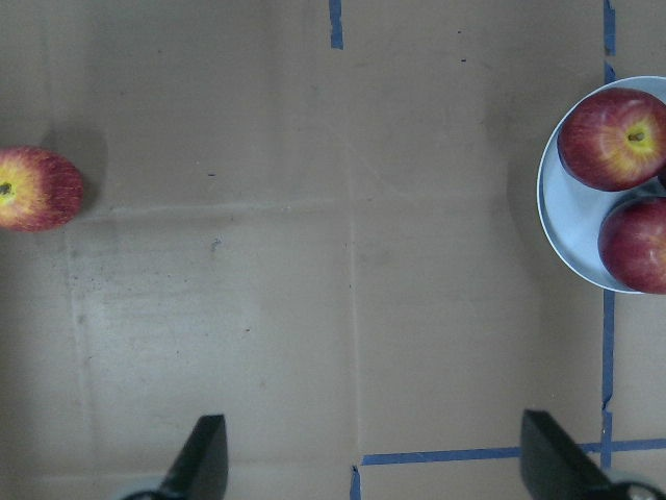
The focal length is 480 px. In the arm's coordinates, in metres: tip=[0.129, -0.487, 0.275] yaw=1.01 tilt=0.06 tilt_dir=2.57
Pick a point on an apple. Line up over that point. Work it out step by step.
Apple: at (40, 182)
Spot straight below the gripper: (350, 304)
Offset right in the image ≈ -0.234 m
Offset up in the image ≈ 0.105 m
Image right, in the arm's axes = (cos(yaw), sin(yaw)) = (cos(1.01), sin(1.01)) = (0.532, 0.847)
Image up, in the arm's axes = (-sin(yaw), cos(yaw)) = (-0.847, 0.532)
Move = offset right · image right + offset up · image up = -0.234 · (0.532, 0.847) + 0.105 · (-0.847, 0.532) = (-0.213, -0.142) m
Target = tip + move = (0.129, -0.487) + (-0.213, -0.142) = (-0.084, -0.629) m
Distance to move = √((-0.213)² + (-0.142)²) = 0.256 m
Lined up already (within 0.02 m)? 0.256 ≥ 0.02, so no
